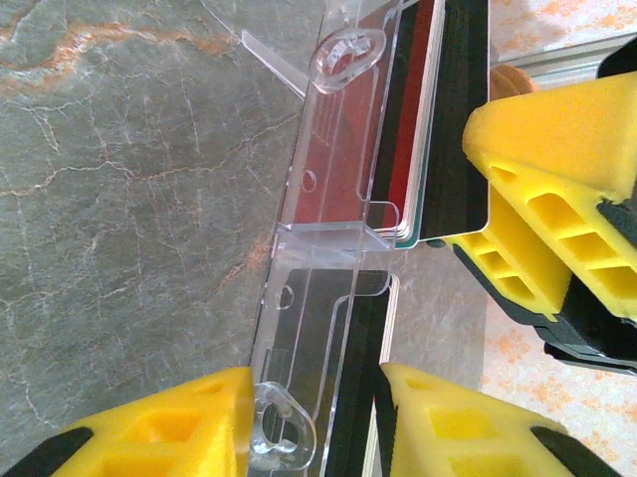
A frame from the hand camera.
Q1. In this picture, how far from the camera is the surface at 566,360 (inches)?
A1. 5.9 in.

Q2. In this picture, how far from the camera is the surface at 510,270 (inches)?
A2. 5.0 in.

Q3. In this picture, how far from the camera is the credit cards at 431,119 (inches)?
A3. 4.1 in.

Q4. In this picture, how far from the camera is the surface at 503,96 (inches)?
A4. 16.3 in.

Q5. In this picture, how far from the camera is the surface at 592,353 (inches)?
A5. 4.9 in.

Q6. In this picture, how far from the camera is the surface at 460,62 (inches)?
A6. 4.3 in.

